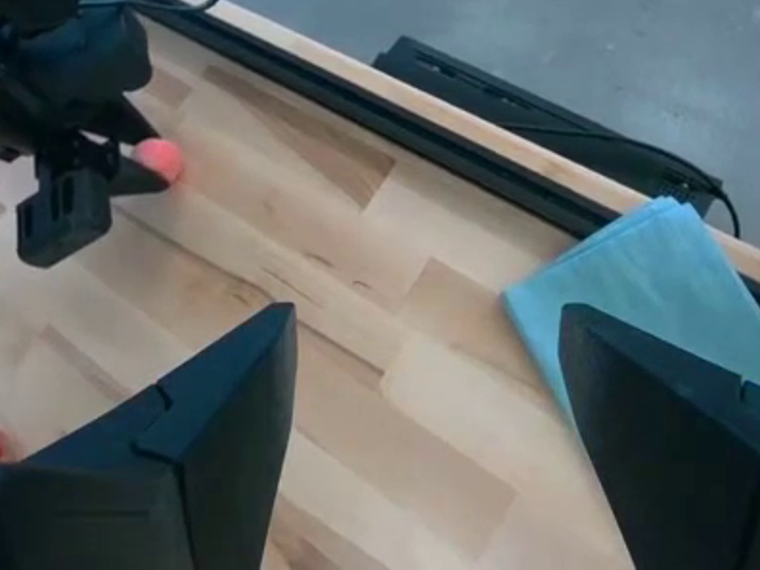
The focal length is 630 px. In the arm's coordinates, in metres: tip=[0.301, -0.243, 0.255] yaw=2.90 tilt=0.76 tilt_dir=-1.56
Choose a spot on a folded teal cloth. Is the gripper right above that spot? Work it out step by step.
Folded teal cloth: pixel (667, 312)
Where the gripper would land: (515, 422)
Offset right in the picture ~ 0.086 m
Offset up in the picture ~ 0.054 m
Picture right, in the arm's axes = (cos(yaw), sin(yaw)) = (cos(2.90), sin(2.90)) = (-0.971, 0.239)
Picture up, in the arm's axes = (-sin(yaw), cos(yaw)) = (-0.239, -0.971)
Move = offset right * picture right + offset up * picture up = 0.086 * (-0.971, 0.239) + 0.054 * (-0.239, -0.971) = (-0.096, -0.032) m
New position = tip + move = (0.301, -0.243) + (-0.096, -0.032) = (0.205, -0.275) m
Length of the move = sqrt((-0.096)**2 + (-0.032)**2) = 0.101 m
Lined up (within 0.02 m)? 0.101 >= 0.02, so no
